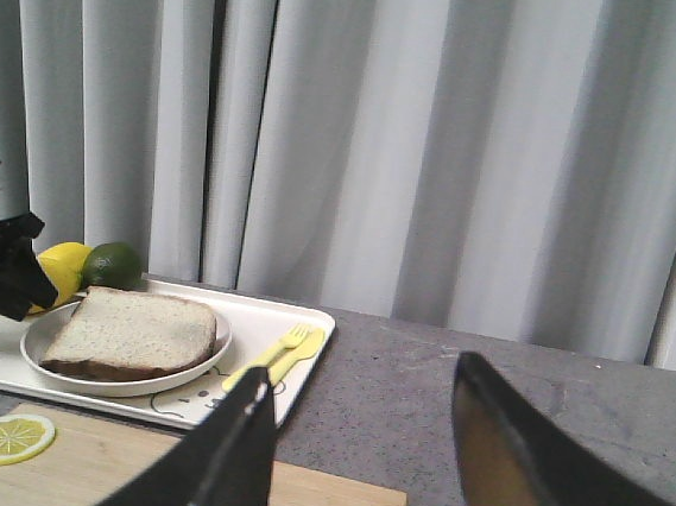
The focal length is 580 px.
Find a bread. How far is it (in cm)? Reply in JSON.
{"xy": [121, 336], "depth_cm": 55.2}
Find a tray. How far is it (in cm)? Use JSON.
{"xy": [259, 321], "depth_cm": 71.6}
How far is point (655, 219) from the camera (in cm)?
69.9
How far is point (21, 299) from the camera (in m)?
0.581
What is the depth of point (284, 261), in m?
0.814
